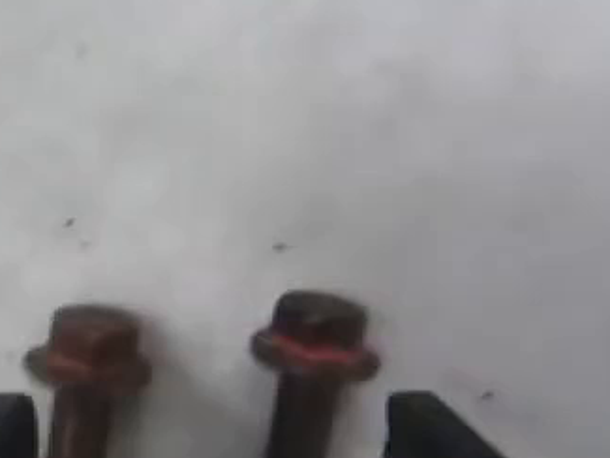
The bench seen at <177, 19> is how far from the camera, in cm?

Somewhere near 15.0 cm.

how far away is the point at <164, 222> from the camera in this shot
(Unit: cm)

It's about 15.3 cm away.

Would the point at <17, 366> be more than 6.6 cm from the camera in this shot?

Yes

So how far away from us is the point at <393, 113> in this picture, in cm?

It's about 15.4 cm away.

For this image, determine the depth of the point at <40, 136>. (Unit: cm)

Depth: 15.0 cm.

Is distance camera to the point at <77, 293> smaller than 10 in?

Yes

